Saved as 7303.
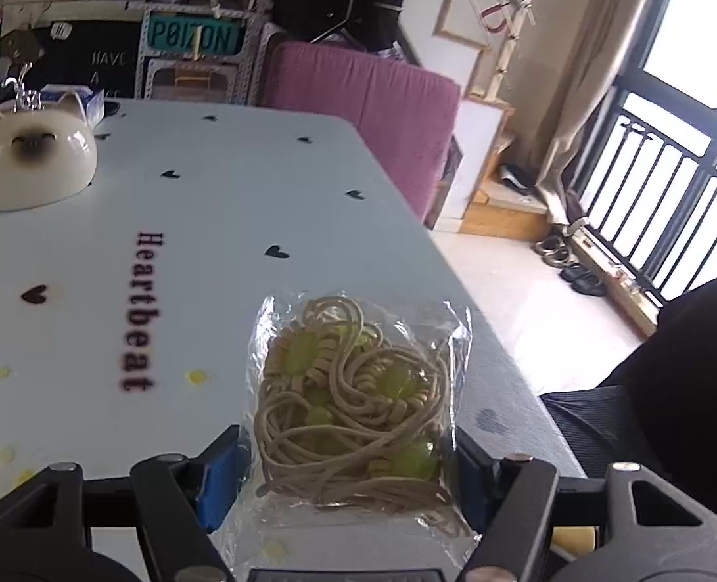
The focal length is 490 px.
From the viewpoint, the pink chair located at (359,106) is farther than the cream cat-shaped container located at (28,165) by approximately 126.6 centimetres.
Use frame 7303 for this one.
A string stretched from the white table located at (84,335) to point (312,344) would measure 28.1 centimetres.
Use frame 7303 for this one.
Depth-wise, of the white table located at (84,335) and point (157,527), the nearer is point (157,527).
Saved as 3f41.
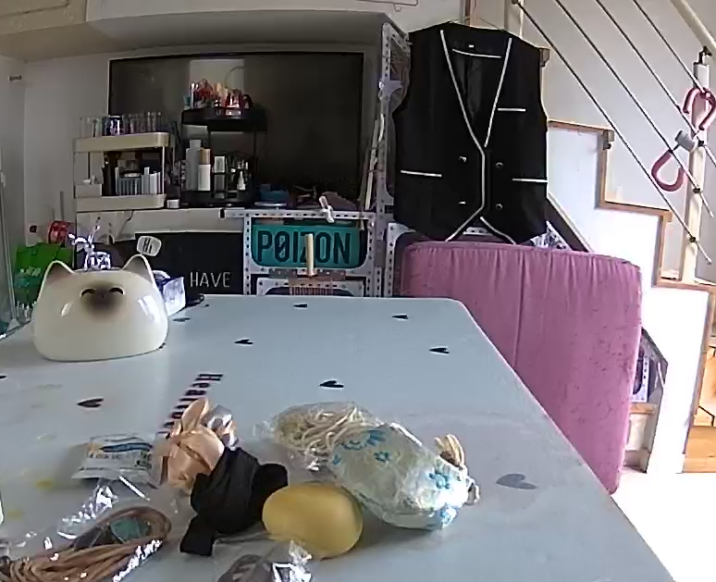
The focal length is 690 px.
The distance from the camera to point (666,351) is 220.7 centimetres.
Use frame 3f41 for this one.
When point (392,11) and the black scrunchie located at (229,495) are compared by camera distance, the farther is point (392,11).
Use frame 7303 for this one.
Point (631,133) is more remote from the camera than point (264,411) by 217.7 centimetres.
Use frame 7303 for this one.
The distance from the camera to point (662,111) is 213.4 centimetres.
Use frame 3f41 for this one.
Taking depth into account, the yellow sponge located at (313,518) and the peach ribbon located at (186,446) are 13.2 centimetres apart.
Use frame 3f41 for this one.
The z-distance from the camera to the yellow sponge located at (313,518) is 37.8 centimetres.
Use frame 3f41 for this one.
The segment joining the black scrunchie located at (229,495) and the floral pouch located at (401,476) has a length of 10.6 centimetres.
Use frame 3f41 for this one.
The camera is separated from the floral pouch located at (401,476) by 39.9 centimetres.
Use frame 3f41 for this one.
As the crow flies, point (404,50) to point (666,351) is 131.6 centimetres.
